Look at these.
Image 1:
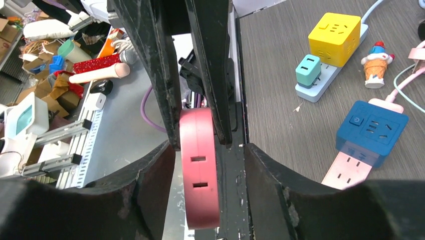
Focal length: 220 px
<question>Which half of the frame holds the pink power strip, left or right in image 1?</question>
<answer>right</answer>
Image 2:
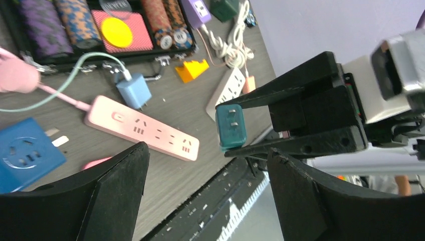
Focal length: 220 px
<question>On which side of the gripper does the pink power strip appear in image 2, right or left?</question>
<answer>left</answer>
